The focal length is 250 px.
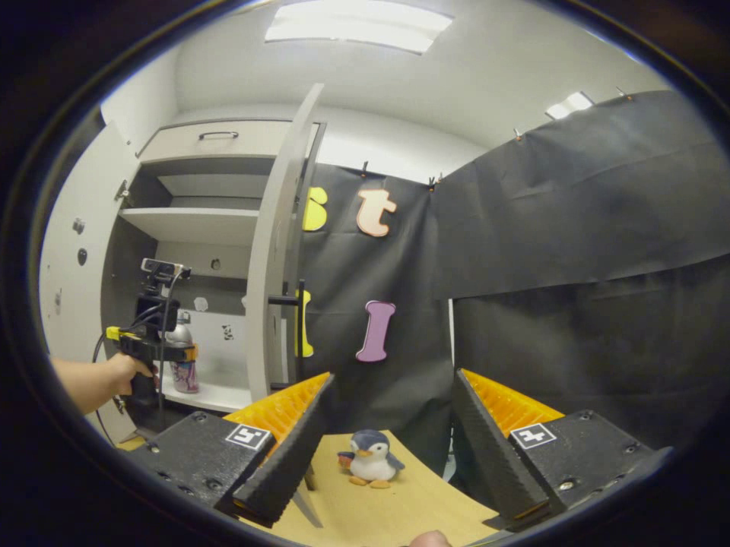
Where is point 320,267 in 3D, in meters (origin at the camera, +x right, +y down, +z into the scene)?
(-0.196, -0.032, 1.052)

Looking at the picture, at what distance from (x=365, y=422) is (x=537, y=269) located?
1046 mm

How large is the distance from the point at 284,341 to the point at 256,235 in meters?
0.297

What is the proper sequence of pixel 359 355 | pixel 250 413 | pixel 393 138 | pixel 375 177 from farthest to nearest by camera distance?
pixel 393 138, pixel 375 177, pixel 359 355, pixel 250 413

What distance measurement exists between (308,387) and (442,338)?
112.1 cm

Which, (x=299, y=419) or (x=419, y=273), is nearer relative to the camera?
(x=299, y=419)

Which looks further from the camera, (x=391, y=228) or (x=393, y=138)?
(x=393, y=138)

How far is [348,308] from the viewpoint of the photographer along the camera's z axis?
1.053 meters

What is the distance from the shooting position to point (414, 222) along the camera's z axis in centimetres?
122.5

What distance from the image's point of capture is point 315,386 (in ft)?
0.433

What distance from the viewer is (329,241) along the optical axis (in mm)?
1094

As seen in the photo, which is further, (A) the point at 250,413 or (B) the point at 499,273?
(B) the point at 499,273

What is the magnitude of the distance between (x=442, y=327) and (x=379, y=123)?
1876mm

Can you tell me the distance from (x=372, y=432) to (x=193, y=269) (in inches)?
29.04

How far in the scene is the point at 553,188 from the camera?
58.0 centimetres

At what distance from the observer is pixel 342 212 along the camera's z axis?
45.14 inches

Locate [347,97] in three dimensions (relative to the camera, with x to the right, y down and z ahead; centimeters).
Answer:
(-21.3, -179.3, 162.9)

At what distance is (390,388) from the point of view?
102.4cm

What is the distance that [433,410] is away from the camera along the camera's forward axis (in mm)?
1019

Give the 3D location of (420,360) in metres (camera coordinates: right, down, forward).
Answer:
(0.260, 0.479, 1.082)

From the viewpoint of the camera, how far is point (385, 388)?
1.022 metres

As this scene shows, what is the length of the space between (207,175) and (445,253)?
1.042 meters

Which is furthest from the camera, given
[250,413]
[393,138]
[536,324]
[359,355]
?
[393,138]
